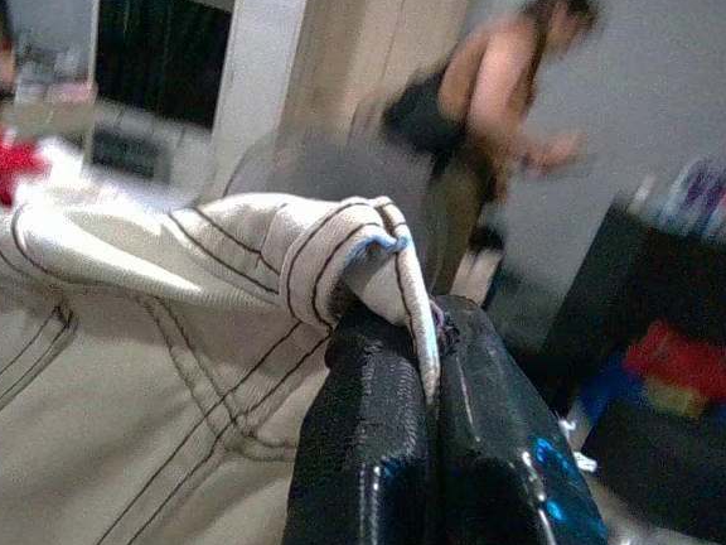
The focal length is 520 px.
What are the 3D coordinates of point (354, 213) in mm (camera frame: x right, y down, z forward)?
(-1, -10, 86)

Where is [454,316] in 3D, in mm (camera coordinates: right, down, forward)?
(14, 7, 77)

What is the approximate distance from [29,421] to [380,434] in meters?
0.113

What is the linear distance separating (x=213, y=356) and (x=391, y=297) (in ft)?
0.193

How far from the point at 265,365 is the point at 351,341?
0.044 meters

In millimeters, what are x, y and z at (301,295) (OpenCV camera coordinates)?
(-11, 4, 90)

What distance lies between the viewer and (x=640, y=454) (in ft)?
2.874

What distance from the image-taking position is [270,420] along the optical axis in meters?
0.111

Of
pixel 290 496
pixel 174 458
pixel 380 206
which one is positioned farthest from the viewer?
pixel 174 458

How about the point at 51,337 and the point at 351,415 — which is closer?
the point at 351,415

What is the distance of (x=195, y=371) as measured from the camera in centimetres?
12.0

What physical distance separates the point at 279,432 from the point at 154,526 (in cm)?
4.1

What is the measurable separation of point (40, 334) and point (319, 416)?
10.8 cm

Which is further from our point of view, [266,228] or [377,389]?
[266,228]

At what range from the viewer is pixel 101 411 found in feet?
0.411

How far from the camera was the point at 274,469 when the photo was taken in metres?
0.110

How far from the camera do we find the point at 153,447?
0.388ft

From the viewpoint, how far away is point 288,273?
9.2cm

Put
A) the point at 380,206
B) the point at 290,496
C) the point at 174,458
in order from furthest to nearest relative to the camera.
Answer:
the point at 174,458 → the point at 380,206 → the point at 290,496

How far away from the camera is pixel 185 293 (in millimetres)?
110

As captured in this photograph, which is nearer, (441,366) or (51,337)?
(441,366)

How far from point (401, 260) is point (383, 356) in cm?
1.6

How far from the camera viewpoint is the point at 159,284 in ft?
0.367
